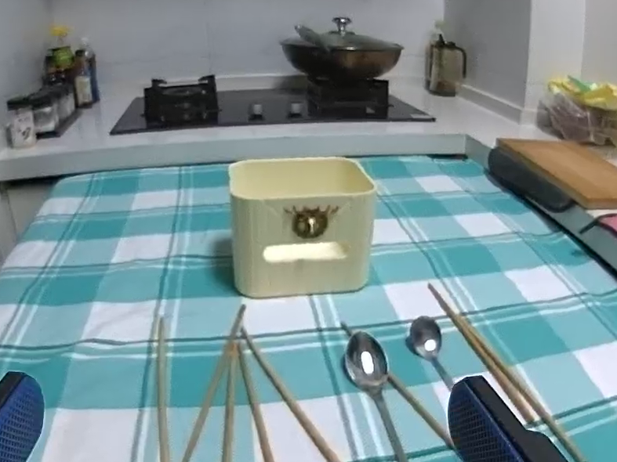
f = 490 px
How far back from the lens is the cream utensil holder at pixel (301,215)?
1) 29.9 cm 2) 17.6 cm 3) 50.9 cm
3
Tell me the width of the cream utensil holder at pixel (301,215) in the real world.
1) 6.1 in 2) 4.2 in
1
